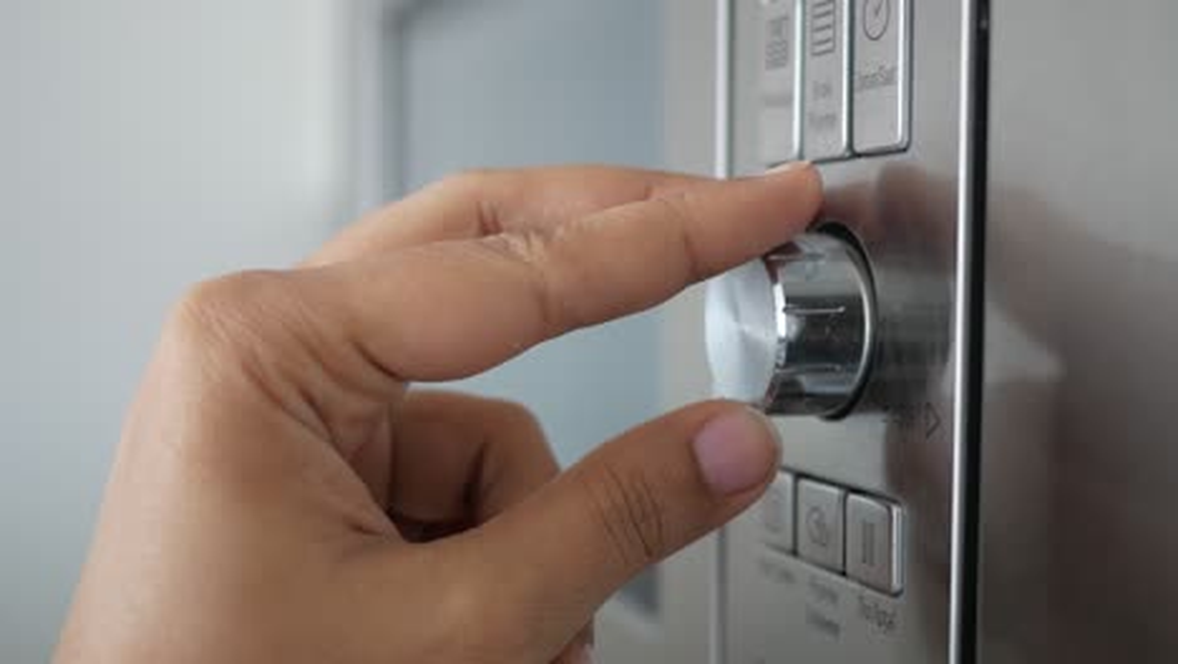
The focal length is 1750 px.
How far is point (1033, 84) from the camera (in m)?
0.294
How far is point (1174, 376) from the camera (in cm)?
27.3
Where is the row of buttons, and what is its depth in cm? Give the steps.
Pixel: (834, 531)
Edges: (763, 499), (899, 562)
Size in the image = sqrt((899 - 763)^2 + (562 - 499)^2) = 150 px
Actual size: about 2.9 cm
Distance = focal length * actual size / size in the image = 1750 * 2.9 / 150 = 33.8 cm
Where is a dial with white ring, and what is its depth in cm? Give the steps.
Pixel: (794, 328)
Edges: (743, 401), (849, 245)
Size in the image = sqrt((849 - 743)^2 + (401 - 245)^2) = 189 px
Actual size: about 3.6 cm
Distance = focal length * actual size / size in the image = 1750 * 3.6 / 189 = 33.3 cm
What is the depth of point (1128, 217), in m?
0.278
